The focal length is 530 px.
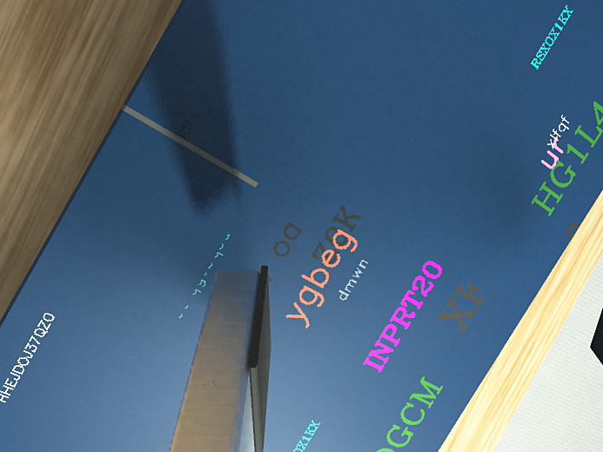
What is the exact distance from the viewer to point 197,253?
0.436ft

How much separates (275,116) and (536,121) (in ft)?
0.247

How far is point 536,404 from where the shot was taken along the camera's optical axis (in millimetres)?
1119

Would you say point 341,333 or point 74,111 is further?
point 74,111

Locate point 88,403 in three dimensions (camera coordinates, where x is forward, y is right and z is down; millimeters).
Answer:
(134, -54, 45)

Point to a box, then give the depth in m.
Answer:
[327, 182], 0.138 m

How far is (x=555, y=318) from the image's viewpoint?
0.259 metres

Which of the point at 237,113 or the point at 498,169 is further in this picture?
the point at 498,169

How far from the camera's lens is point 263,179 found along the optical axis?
13.3 centimetres

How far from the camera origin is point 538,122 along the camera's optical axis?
5.92 inches

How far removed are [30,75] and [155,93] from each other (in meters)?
0.083

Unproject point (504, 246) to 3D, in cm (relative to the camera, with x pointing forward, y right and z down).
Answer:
(15.6, 6.0, 0.6)

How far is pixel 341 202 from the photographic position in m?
0.140

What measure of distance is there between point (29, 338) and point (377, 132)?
0.100 metres

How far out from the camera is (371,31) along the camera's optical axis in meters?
0.133

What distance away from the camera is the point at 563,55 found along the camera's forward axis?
0.148m

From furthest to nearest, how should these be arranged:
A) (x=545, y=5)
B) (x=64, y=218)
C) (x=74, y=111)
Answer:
(x=74, y=111) > (x=545, y=5) > (x=64, y=218)

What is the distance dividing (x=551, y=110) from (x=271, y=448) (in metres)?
0.124
